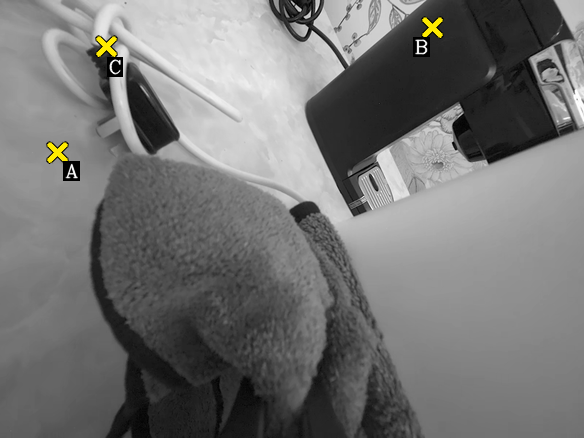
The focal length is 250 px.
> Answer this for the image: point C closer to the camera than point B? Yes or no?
Yes
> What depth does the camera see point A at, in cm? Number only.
12.9
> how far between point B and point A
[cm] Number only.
32.8
